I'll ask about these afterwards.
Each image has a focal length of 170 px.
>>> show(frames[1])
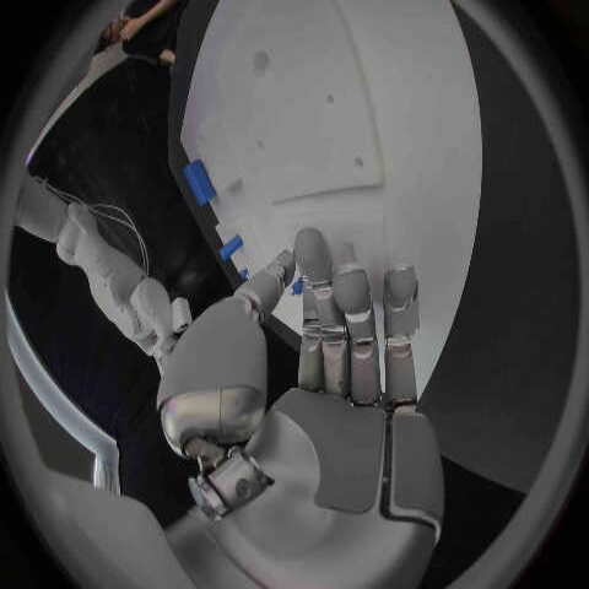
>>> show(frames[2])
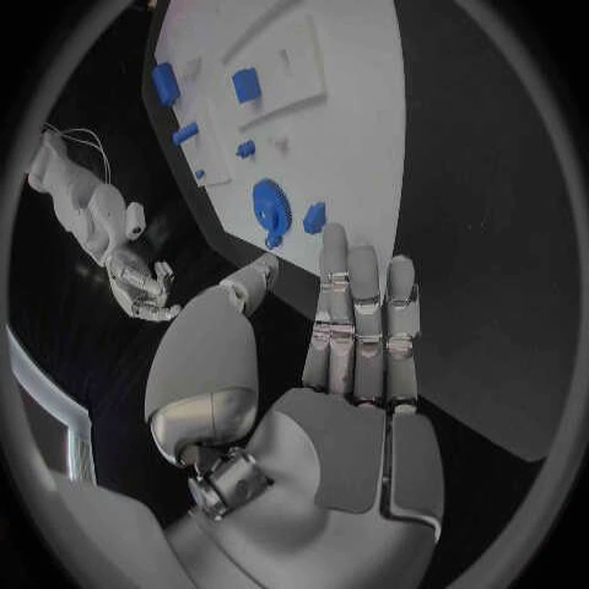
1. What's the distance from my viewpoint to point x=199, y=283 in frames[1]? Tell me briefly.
The camera is 40.0 inches from point x=199, y=283 in frames[1].
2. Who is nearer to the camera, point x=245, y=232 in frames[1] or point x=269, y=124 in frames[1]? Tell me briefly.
Point x=269, y=124 in frames[1], I think.
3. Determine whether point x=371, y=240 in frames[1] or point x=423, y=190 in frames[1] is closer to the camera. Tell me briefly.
Looks like point x=423, y=190 in frames[1].
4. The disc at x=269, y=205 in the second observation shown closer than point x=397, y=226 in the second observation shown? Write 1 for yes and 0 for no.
0
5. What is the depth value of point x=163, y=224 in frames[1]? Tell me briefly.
Somewhere near 29.3 inches.
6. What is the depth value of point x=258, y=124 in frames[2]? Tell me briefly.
It's roughly 5.2 inches from the lens.
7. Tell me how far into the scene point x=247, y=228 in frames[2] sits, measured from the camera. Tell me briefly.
Roughly 11.8 inches.
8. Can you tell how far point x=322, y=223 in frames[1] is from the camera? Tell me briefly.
5.0 inches, roughly.
